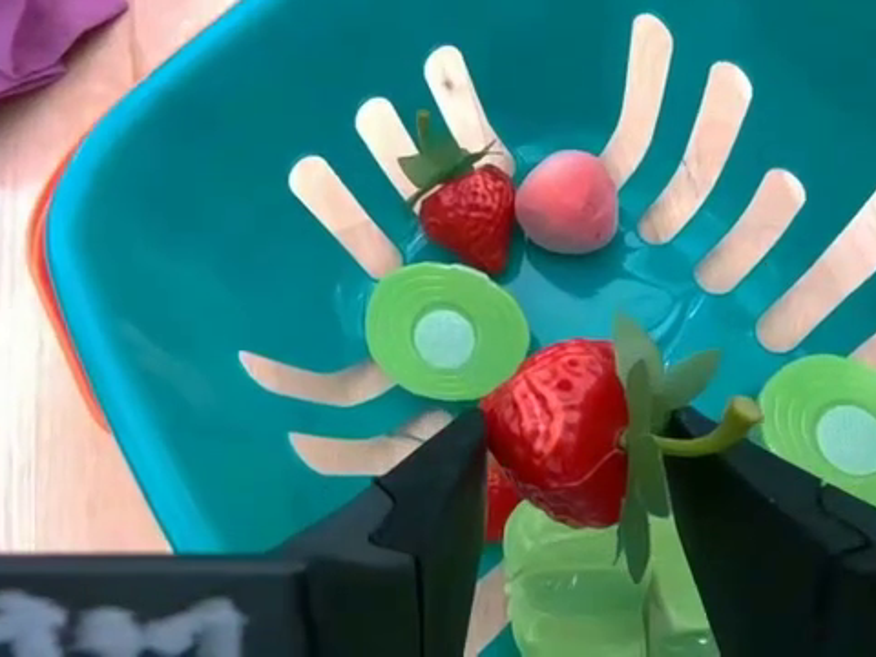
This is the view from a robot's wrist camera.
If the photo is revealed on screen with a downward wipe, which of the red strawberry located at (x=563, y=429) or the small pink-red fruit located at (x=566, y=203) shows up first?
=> The small pink-red fruit.
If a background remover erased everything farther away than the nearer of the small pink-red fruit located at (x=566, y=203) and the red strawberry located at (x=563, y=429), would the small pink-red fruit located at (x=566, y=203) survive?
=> No.
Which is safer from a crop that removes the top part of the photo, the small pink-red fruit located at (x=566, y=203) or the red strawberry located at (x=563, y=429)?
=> The red strawberry.
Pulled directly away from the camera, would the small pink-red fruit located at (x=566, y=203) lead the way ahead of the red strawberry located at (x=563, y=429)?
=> Yes.
